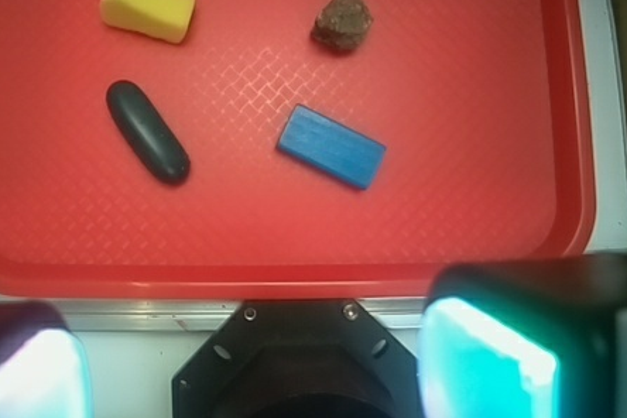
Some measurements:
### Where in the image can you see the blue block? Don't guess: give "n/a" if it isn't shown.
column 331, row 147

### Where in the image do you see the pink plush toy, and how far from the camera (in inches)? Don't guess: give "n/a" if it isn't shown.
n/a

